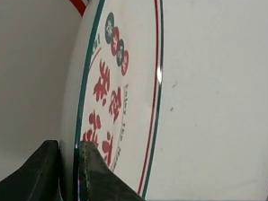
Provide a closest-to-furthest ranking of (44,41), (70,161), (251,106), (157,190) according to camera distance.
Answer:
(70,161) < (44,41) < (157,190) < (251,106)

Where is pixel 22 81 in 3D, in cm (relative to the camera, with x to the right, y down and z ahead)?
(-6.8, -1.2, 20.8)

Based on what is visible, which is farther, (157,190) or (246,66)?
(246,66)

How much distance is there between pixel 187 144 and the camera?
0.437 meters

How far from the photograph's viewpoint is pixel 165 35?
0.343 metres

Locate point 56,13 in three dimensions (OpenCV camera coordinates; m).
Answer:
(-0.048, -0.053, 0.213)

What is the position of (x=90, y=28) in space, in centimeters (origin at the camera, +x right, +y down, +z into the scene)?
(-1.8, -3.0, 14.4)

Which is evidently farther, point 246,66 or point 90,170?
point 246,66

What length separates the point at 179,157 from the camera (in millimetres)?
431

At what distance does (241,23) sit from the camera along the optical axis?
47.4 centimetres

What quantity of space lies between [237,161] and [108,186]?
538 millimetres

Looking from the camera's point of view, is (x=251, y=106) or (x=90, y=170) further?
(x=251, y=106)

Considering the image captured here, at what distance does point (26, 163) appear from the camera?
109 mm

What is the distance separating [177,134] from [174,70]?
81mm

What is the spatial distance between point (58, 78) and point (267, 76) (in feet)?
1.508

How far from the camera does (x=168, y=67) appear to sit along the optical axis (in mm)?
361

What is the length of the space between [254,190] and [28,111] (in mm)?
612

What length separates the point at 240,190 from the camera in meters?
0.649

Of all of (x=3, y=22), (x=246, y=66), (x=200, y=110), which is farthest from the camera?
(x=246, y=66)

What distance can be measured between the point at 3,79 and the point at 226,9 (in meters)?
0.311

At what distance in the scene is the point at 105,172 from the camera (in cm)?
10.4

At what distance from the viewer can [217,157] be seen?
523mm

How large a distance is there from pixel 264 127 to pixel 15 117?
1.792ft
